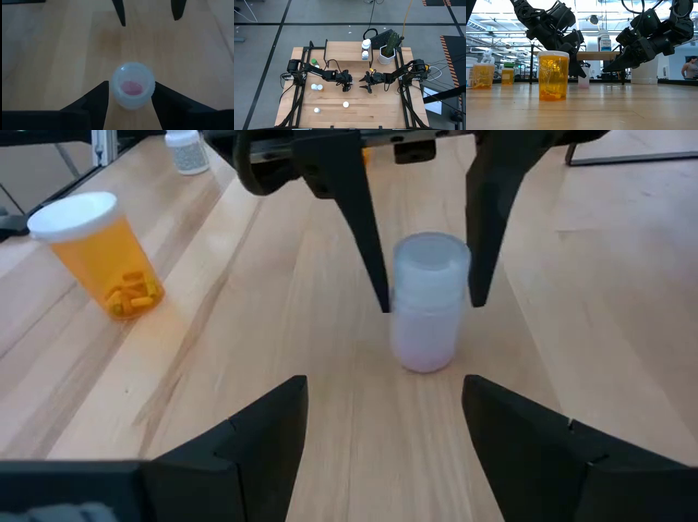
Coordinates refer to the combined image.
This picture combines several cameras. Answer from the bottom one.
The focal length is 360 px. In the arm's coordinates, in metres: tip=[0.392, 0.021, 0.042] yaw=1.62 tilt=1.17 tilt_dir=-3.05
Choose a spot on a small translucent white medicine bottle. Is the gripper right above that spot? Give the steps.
Small translucent white medicine bottle: pixel (426, 303)
Where the gripper would land: (389, 467)
Error right in the image ≈ 0.019 m
Error up in the image ≈ 0.047 m
Image right, in the arm's axes = (cos(yaw), sin(yaw)) = (cos(1.62), sin(1.62)) = (-0.049, 0.999)
Image up, in the arm's axes = (-sin(yaw), cos(yaw)) = (-0.999, -0.049)
Move = error right * image right + error up * image up = 0.019 * (-0.049, 0.999) + 0.047 * (-0.999, -0.049) = (-0.048, 0.017) m
Target = tip + move = (0.392, 0.021) + (-0.048, 0.017) = (0.344, 0.038) m
Distance to move = sqrt((-0.048)^2 + 0.017^2) = 0.051 m
Lined up (within 0.02 m)? 0.051 >= 0.02, so no
